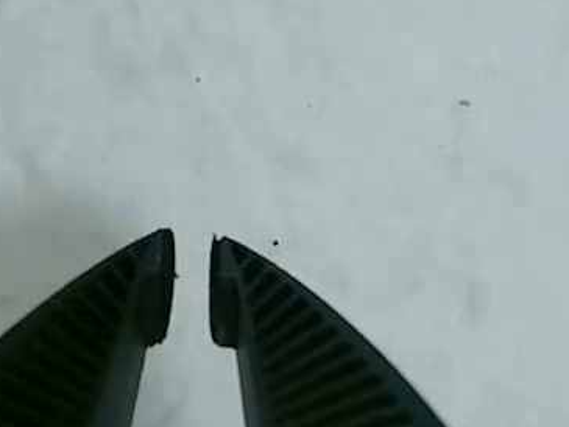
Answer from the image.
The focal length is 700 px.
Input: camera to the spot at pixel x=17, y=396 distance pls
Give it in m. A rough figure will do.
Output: That's 0.09 m.
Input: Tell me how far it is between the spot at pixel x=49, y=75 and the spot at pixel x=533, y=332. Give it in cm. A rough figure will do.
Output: ~12 cm
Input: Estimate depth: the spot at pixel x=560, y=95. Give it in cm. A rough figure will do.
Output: It's 17 cm away.
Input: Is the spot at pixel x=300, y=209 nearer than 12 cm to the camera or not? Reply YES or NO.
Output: NO.
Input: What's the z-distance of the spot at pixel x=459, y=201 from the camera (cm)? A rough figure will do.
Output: I'd say 16 cm.
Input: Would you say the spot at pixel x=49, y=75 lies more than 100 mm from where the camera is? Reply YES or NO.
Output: YES.
